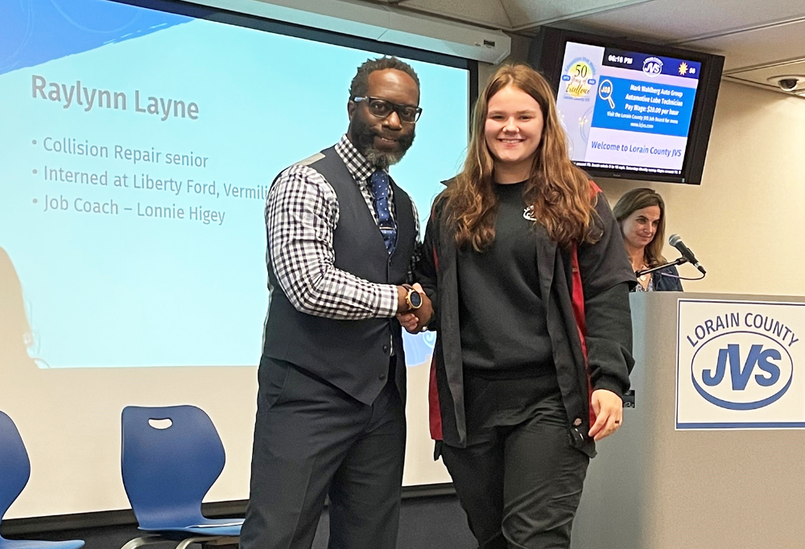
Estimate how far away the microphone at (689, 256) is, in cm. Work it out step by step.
Edges: (670, 236), (706, 274)
Actual size across the line of sight ≈ 17.0 cm
Apparent size = √((706 - 670)² + (274 - 236)²) = 52 px
Focal length ≈ 950 px
Distance from the camera = focal length × actual size / apparent size = 950 × 17.0 / 52 = 310.6 cm
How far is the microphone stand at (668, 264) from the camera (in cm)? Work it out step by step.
Edges: (635, 275), (686, 259)
Actual size across the line of sight ≈ 17.1 cm
Apparent size = √((686 - 635)² + (275 - 259)²) = 53 px
Distance from the camera = focal length × actual size / apparent size = 950 × 17.1 / 53 = 306.5 cm
